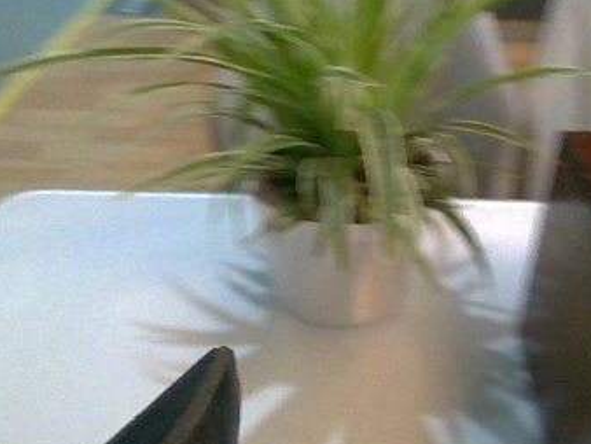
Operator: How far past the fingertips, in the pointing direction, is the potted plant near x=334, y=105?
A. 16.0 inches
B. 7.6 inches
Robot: A. 16.0 inches
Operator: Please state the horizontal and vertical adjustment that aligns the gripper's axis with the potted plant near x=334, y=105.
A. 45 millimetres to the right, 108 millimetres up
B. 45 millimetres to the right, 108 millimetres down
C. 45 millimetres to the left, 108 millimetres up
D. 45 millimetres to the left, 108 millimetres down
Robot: D. 45 millimetres to the left, 108 millimetres down
